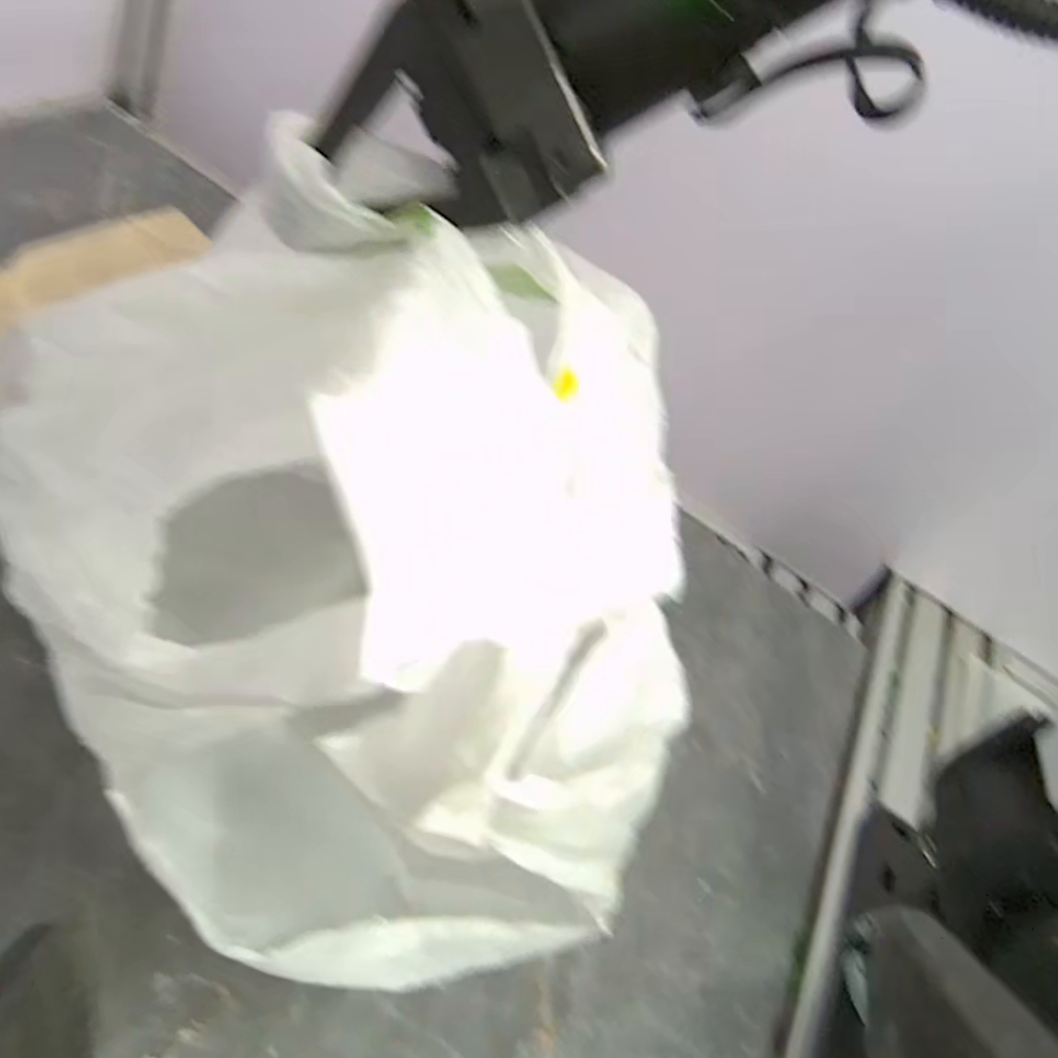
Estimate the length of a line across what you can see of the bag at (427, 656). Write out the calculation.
Physical size: about 23.4 cm
Edges: (219, 230), (567, 944)
Apparent size = sqrt((567 - 219)^2 + (944 - 230)^2) = 794 px
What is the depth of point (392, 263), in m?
0.271
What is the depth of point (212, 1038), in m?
0.341
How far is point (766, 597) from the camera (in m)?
0.636
